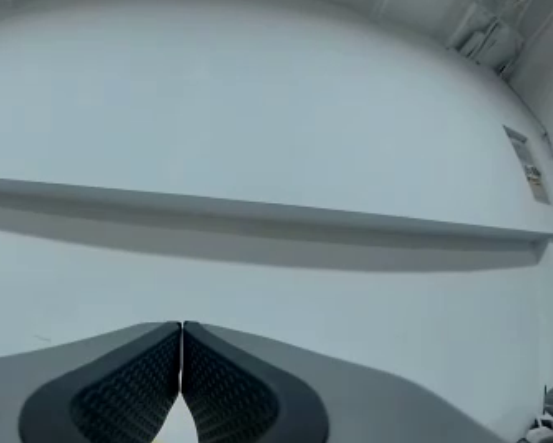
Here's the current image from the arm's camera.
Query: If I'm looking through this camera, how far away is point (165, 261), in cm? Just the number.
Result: 75.2
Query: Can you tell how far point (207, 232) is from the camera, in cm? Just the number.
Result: 83.1
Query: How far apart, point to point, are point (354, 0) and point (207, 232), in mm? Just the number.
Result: 1931
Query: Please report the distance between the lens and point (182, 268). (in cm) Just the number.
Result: 76.1
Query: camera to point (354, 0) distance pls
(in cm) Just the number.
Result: 149.9
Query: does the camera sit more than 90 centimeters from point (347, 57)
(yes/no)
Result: Yes.
